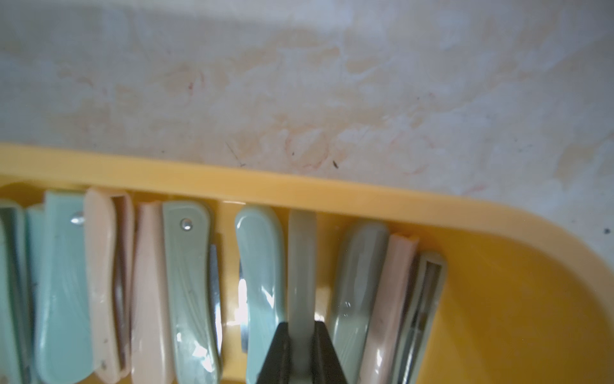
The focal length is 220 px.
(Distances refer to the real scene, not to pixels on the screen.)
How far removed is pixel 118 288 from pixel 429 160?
0.15 m

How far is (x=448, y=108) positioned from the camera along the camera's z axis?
97 mm

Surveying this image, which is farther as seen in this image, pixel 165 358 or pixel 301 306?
pixel 165 358

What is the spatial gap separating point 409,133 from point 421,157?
12 mm

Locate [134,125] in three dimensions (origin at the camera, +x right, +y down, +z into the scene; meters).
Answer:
(-0.081, -0.033, 0.104)

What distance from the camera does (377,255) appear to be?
92mm

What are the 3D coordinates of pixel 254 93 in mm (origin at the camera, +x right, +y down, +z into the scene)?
(-22, -45, 99)

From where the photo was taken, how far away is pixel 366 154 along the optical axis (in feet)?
0.34

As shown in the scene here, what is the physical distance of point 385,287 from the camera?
9.3cm

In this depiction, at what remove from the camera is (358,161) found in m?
0.10

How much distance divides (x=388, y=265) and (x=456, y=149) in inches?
2.37

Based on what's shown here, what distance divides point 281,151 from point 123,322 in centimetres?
10.7

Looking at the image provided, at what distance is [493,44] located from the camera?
92 millimetres

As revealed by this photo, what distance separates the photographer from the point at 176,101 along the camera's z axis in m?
0.10

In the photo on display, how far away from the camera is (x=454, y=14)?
91mm
